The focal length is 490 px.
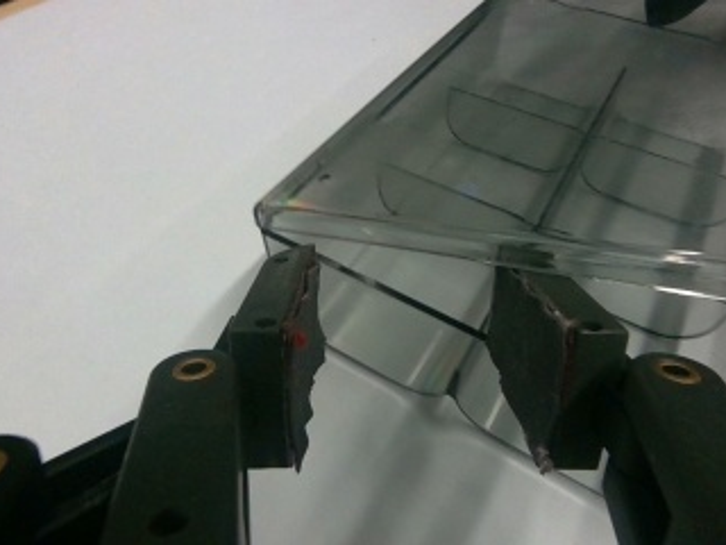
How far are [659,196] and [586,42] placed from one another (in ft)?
0.257

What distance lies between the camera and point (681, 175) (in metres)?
0.210

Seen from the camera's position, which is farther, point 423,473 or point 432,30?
point 432,30

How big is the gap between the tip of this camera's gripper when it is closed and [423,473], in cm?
5.3

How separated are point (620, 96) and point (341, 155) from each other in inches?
6.04

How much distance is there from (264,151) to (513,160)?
112mm

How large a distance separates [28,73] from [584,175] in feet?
0.965

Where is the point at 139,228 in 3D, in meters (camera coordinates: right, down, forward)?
(-0.089, -0.018, 0.195)

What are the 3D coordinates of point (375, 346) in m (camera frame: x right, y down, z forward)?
(0.004, 0.023, 0.157)

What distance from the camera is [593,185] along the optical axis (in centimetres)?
20.5

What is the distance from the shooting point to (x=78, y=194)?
20.7 centimetres

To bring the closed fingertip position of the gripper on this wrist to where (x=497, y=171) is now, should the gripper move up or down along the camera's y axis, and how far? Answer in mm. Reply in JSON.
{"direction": "up", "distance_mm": 51}

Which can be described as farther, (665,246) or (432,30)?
(432,30)

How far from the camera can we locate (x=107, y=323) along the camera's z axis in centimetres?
16.7

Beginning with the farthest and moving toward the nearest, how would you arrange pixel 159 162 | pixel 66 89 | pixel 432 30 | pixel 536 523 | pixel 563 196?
pixel 432 30, pixel 66 89, pixel 159 162, pixel 563 196, pixel 536 523

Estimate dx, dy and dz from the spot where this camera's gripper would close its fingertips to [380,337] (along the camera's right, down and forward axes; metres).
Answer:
(-0.004, 0.013, 0.044)

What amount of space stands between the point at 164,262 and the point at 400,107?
10.4 centimetres

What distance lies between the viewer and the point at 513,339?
0.092 metres

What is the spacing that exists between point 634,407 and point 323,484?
9.2cm

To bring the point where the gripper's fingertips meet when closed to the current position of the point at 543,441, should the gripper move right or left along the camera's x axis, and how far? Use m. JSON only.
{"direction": "right", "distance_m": 0.020}

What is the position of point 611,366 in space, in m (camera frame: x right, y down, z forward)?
(0.037, 0.014, 0.073)

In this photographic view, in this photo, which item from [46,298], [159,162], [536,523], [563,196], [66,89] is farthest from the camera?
[66,89]

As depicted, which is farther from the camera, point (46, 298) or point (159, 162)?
point (159, 162)

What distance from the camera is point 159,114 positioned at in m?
0.245

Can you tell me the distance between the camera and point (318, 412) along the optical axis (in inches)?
5.79

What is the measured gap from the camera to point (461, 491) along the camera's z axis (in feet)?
0.436

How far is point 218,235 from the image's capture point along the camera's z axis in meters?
0.193
